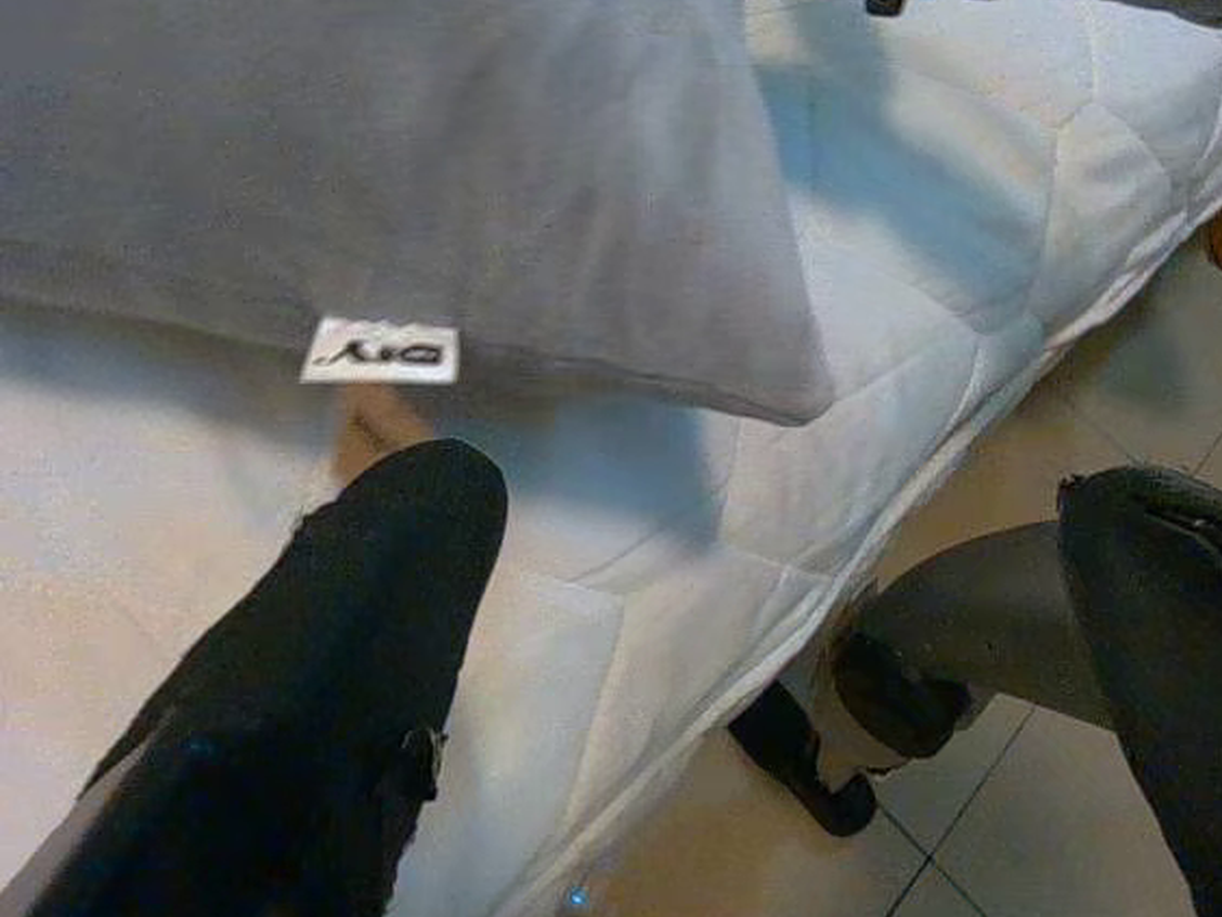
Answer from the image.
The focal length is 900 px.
Tip to tip, the small white label measures about 2.6 centimetres.
From where the picture was taken, the small white label is about 16.0 centimetres away.
